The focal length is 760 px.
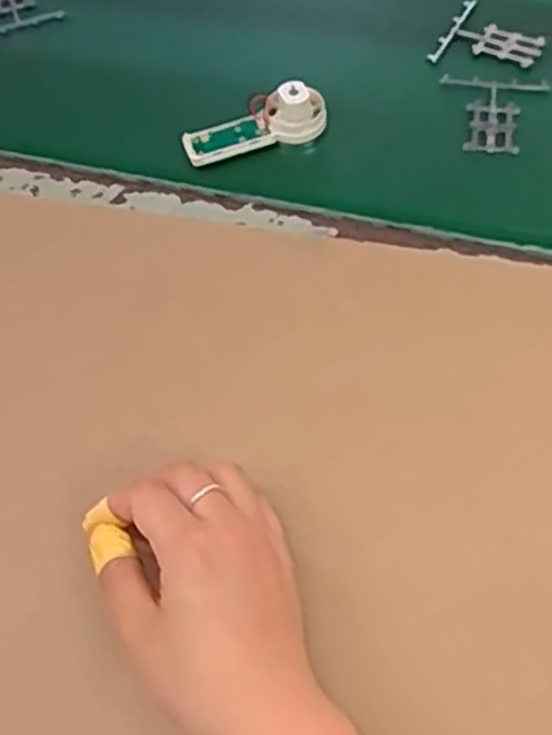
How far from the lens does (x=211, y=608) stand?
0.285m

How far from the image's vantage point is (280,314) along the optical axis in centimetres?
40.3

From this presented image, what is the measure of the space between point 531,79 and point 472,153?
0.077 m

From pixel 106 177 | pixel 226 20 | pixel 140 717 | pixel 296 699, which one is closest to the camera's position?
pixel 296 699

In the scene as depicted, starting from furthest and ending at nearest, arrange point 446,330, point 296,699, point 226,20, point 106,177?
point 226,20, point 106,177, point 446,330, point 296,699

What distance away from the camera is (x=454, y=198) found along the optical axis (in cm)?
47.6

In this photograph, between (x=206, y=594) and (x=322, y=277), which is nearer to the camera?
(x=206, y=594)

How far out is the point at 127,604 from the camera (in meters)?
0.306

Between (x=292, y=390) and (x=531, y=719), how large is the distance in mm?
179

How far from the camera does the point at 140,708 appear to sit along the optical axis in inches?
12.60

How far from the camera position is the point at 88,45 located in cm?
56.7

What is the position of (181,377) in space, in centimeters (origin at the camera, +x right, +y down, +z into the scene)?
(-5.1, 0.5, 40.6)

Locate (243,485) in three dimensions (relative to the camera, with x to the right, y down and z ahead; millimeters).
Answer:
(-14, 53, 344)

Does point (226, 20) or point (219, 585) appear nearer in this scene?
point (219, 585)

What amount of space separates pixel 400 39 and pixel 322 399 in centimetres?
29.5

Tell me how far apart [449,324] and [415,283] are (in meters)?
0.029

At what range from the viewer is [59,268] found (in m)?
0.438

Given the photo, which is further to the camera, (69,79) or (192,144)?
(69,79)

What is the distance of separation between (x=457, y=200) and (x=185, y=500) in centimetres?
27.0

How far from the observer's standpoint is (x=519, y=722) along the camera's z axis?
1.024 ft

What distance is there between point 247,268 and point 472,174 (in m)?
0.166

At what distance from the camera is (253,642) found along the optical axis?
0.281 meters

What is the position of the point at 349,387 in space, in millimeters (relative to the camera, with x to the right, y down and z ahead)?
(38, 10, 386)
